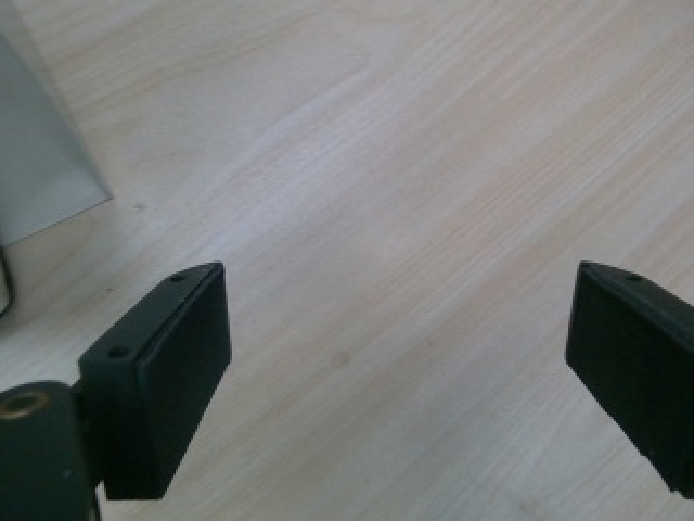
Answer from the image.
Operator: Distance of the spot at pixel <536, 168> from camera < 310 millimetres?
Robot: Yes
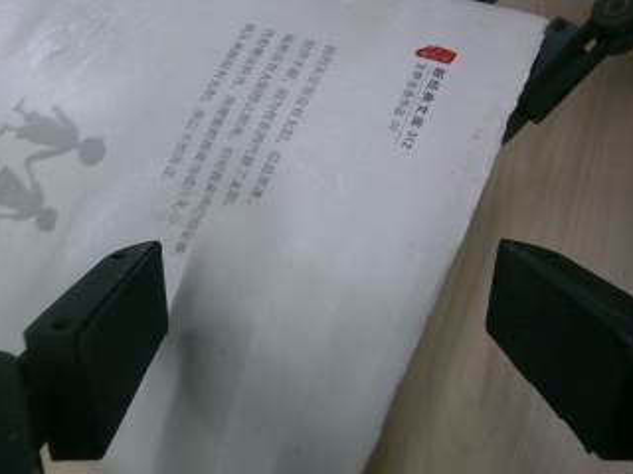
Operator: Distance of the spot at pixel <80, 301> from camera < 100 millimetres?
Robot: Yes
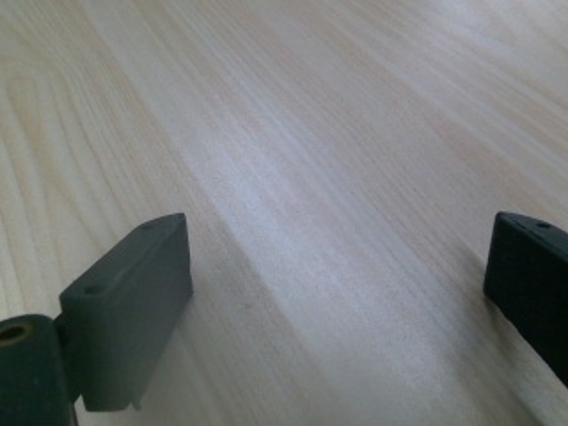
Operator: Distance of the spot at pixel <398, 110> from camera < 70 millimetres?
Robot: No
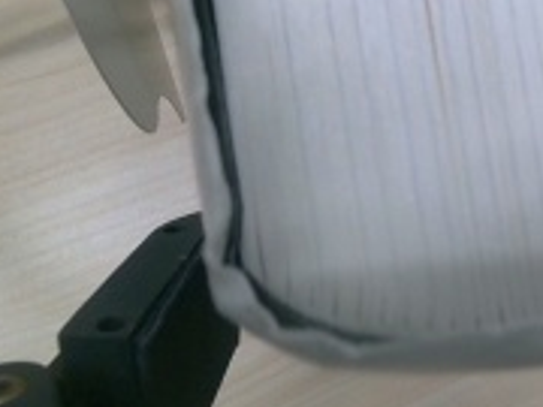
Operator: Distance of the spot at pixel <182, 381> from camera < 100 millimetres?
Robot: Yes
